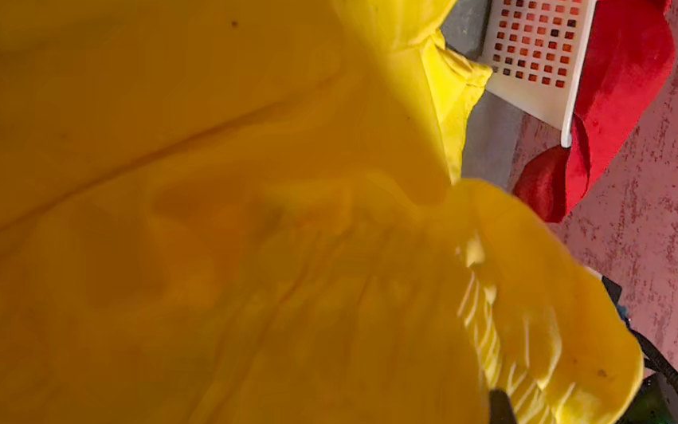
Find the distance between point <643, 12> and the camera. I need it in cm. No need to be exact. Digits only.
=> 50
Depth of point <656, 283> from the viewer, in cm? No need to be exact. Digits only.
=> 78
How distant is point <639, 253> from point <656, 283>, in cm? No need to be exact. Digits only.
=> 5
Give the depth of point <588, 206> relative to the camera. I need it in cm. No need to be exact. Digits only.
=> 81
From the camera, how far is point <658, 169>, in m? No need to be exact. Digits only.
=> 0.75
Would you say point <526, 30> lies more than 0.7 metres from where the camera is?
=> No
